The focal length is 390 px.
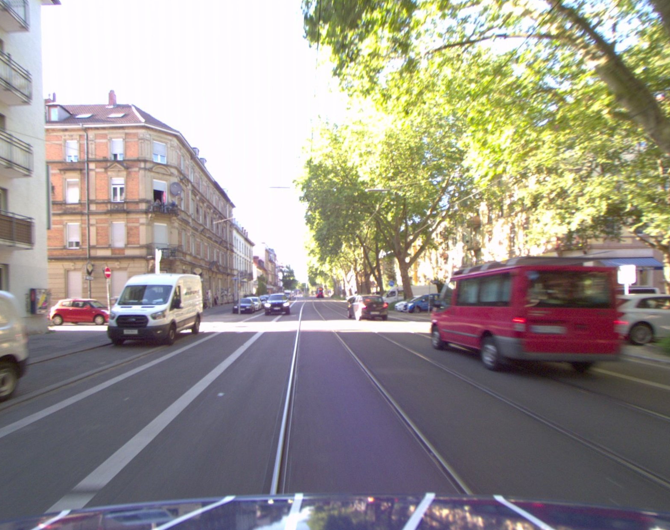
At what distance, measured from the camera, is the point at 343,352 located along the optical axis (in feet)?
35.2

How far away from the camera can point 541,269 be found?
7.67 metres

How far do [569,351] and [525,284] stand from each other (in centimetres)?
123

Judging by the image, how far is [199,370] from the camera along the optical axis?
8.53 metres

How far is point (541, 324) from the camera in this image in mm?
6218

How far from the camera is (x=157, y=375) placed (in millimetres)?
8103

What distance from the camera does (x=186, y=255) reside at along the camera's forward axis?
3438cm

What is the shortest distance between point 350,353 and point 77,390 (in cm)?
655

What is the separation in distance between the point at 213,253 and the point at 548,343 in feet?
142

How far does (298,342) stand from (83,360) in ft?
21.6

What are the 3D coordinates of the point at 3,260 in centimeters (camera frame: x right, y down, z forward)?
(-1206, -20, 1306)

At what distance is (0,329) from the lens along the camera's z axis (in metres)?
5.60

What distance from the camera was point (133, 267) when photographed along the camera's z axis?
97.8 ft

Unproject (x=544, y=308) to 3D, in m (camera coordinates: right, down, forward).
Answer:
(3.15, 0.70, 6.25)

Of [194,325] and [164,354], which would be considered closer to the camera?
[164,354]

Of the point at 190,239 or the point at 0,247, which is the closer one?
the point at 0,247

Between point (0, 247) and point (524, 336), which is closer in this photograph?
point (524, 336)

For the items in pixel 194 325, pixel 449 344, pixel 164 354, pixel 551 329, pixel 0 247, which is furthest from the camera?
pixel 194 325

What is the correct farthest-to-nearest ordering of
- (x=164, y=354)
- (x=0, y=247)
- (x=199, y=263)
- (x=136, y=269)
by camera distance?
1. (x=199, y=263)
2. (x=136, y=269)
3. (x=0, y=247)
4. (x=164, y=354)

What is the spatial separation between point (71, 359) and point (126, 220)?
76.1 feet

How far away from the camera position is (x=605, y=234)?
109ft

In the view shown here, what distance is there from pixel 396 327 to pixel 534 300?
39.6 ft

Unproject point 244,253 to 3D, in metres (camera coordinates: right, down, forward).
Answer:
(-16.81, -1.95, 69.27)
